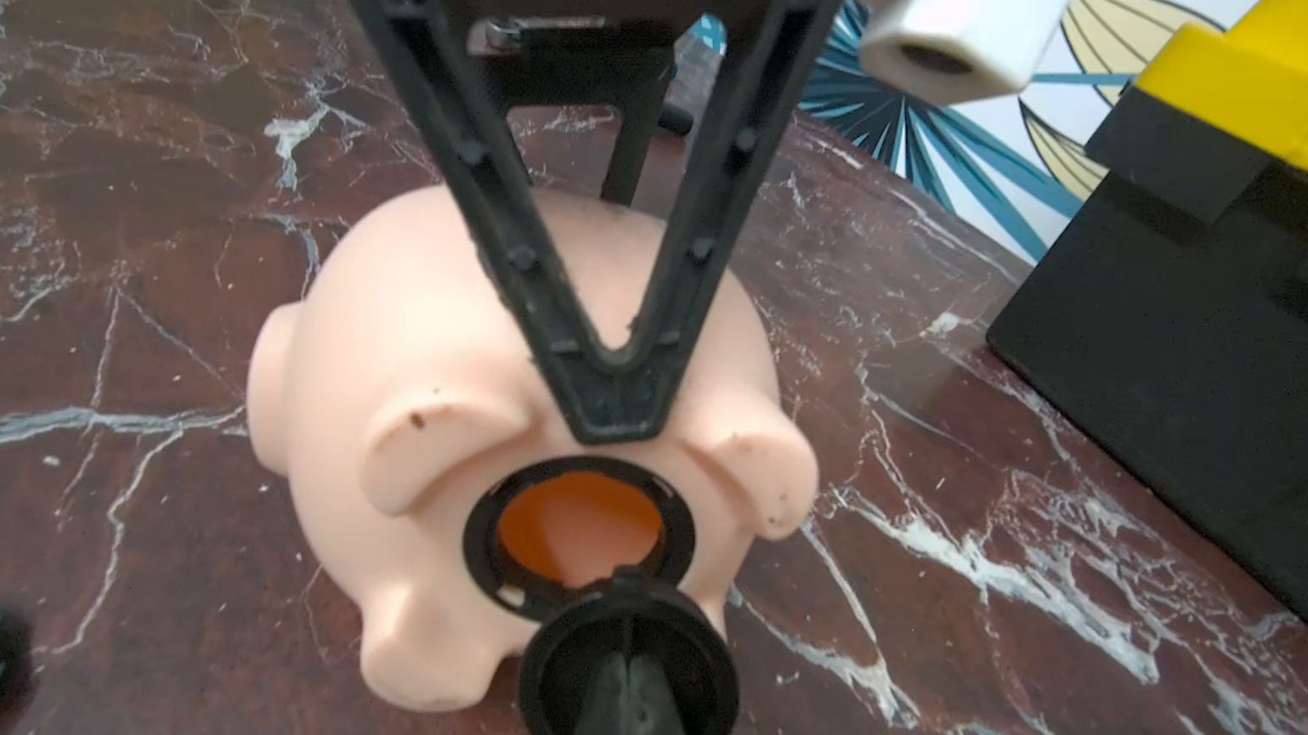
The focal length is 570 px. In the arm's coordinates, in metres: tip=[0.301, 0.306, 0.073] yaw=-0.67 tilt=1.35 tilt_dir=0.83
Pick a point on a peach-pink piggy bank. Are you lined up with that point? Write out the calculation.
Peach-pink piggy bank: pixel (465, 512)
Where the gripper would land if lowered vertically: (628, 685)
Offset right in the picture ≈ -0.032 m
Offset up in the picture ≈ 0.022 m
Picture right, in the arm's axes = (cos(yaw), sin(yaw)) = (cos(-0.67), sin(-0.67)) = (0.784, -0.621)
Picture up, in the arm's axes = (-sin(yaw), cos(yaw)) = (0.621, 0.784)
Move = offset right × picture right + offset up × picture up = -0.032 × (0.784, -0.621) + 0.022 × (0.621, 0.784) = (-0.011, 0.037) m
Goal = tip + move = (0.301, 0.306) + (-0.011, 0.037) = (0.290, 0.343) m
Distance to move = √((-0.011)² + 0.037²) = 0.039 m
Lined up (within 0.02 m)? 0.039 ≥ 0.02, so no
